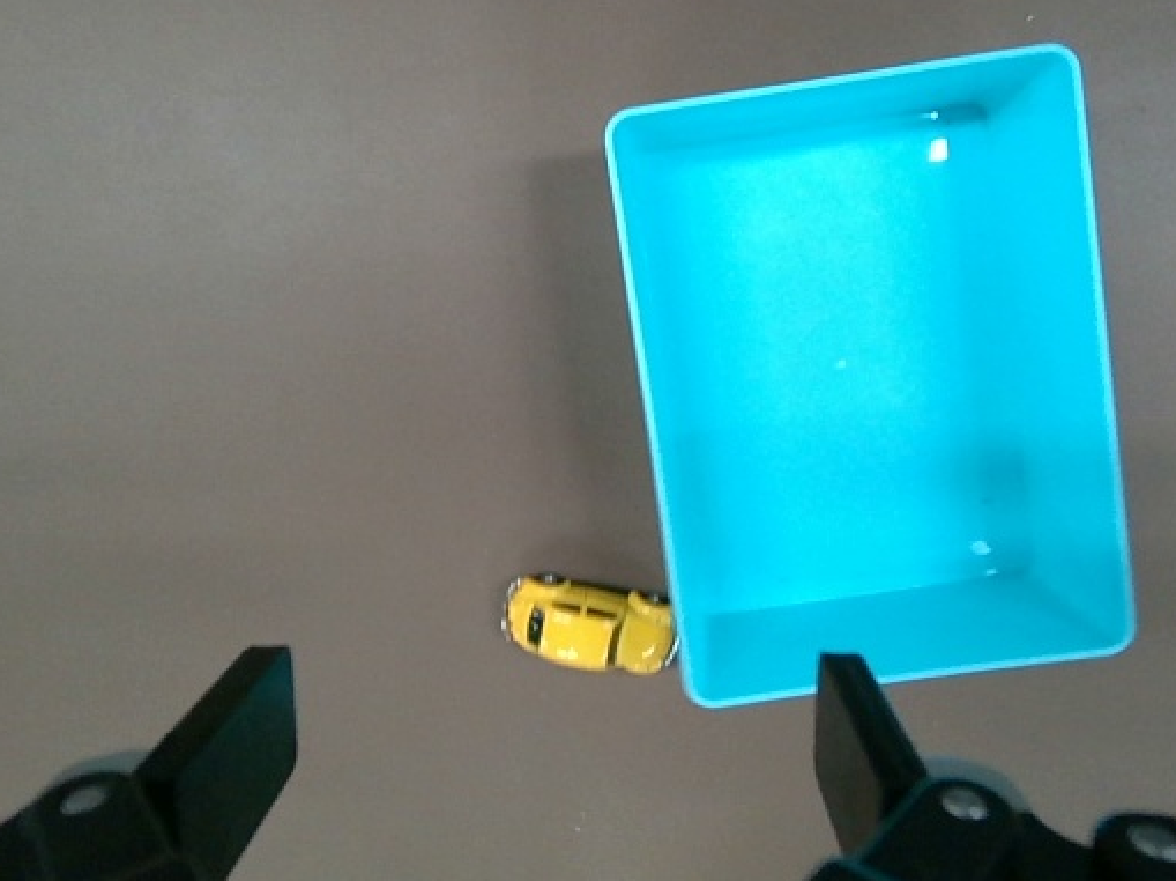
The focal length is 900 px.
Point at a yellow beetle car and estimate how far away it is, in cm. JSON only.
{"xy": [594, 627], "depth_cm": 55.1}
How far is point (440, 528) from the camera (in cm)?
58.3
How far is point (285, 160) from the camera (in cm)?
56.1
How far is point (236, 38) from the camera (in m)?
0.554
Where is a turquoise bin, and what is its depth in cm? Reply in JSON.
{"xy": [860, 253], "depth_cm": 55.4}
